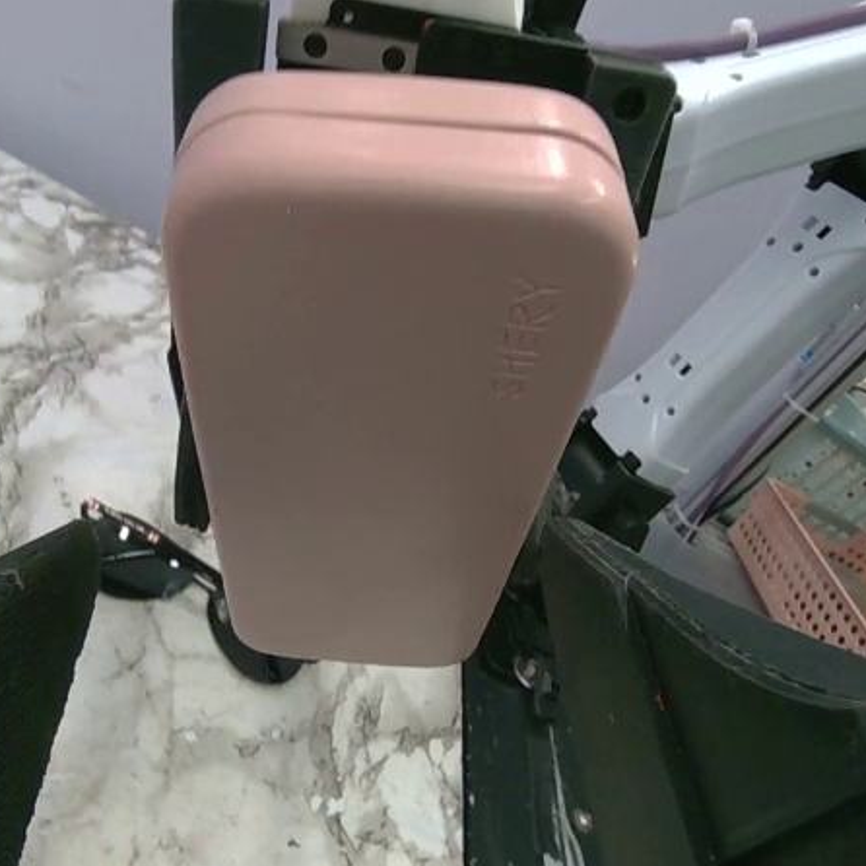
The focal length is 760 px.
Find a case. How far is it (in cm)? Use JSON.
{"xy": [397, 352], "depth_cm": 11.9}
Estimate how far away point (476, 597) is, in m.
0.183
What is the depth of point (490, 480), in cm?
14.5
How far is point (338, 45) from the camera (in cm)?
19.0
